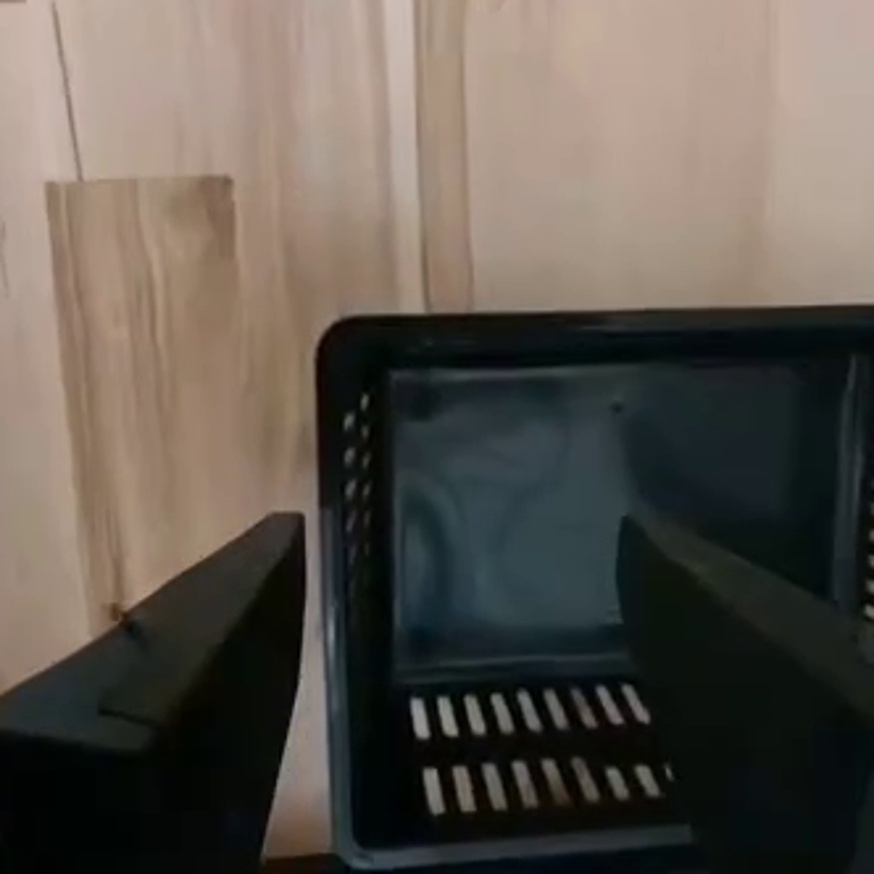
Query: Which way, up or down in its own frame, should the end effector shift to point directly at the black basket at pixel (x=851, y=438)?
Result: Move down.
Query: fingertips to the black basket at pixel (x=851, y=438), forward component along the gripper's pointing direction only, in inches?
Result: Around 4.8in forward.
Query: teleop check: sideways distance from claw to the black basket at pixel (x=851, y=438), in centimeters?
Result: 11.5cm to the right, approximately.
